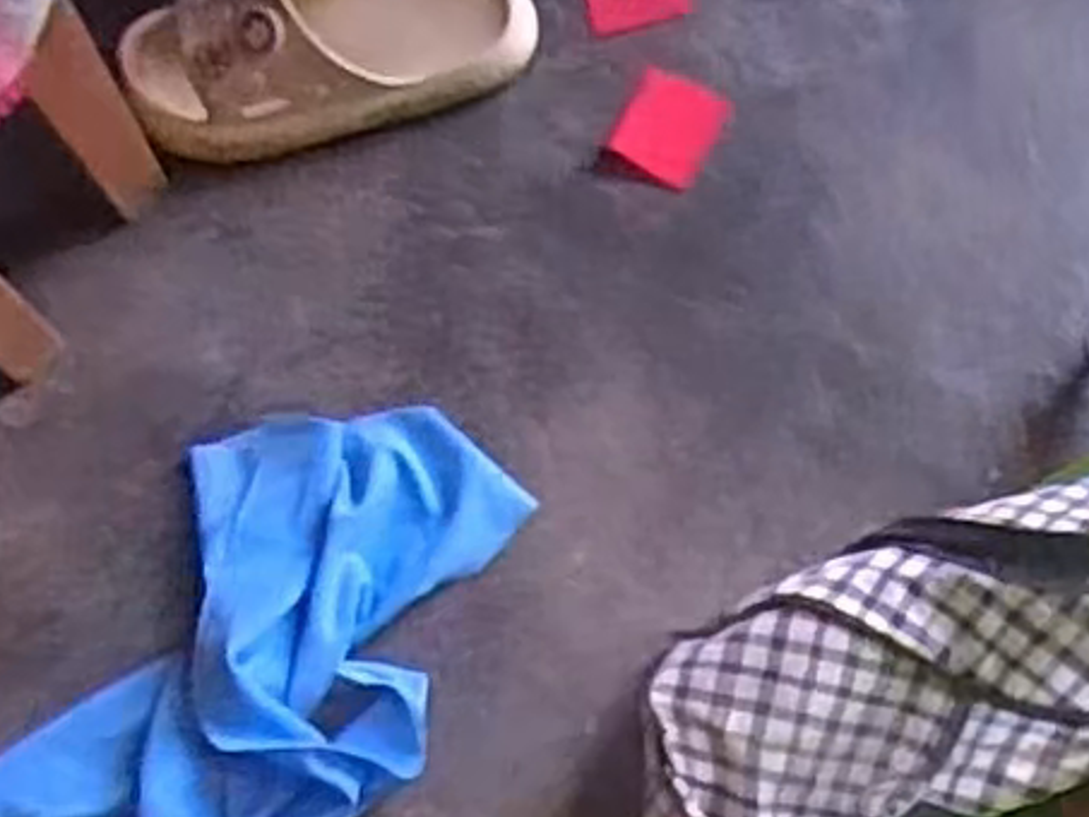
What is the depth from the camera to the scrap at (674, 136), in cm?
81.3
